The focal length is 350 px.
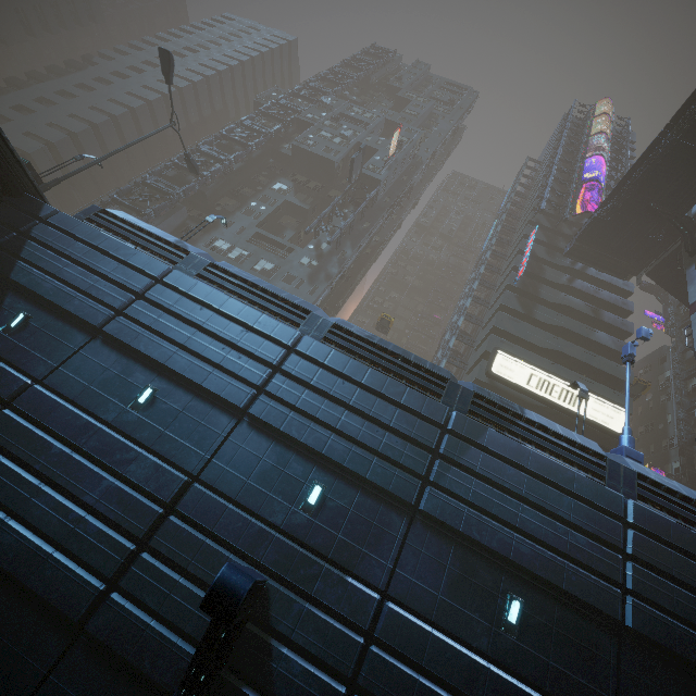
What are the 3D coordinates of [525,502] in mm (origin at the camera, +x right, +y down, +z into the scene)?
(5489, 4784, 10742)

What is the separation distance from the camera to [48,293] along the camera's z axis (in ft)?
40.9

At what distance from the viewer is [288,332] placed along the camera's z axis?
508 inches

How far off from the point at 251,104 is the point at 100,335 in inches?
2824

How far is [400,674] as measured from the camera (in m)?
8.04

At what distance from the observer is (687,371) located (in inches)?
1441

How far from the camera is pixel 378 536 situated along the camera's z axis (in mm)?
9742

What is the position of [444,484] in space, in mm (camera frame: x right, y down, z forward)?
(2921, 4142, 10562)

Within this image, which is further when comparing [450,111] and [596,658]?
[450,111]

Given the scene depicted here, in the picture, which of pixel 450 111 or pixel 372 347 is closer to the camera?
pixel 372 347

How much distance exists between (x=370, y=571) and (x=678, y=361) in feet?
154

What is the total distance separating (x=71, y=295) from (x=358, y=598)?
1365 centimetres

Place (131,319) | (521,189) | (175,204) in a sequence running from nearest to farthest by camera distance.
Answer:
(131,319) < (175,204) < (521,189)

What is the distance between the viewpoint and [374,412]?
37.9 ft

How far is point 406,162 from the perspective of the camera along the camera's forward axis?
46.3 m

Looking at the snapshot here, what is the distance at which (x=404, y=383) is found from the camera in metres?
12.8

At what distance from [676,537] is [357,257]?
34.9 m

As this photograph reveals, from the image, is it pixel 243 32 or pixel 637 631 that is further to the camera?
pixel 243 32

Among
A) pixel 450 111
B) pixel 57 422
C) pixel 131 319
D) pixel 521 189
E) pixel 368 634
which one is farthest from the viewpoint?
pixel 521 189

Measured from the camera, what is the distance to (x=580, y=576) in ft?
31.7

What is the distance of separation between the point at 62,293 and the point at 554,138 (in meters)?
68.5

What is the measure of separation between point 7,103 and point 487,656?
69.3m

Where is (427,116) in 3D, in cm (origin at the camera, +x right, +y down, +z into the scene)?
(1316, -3806, 5731)
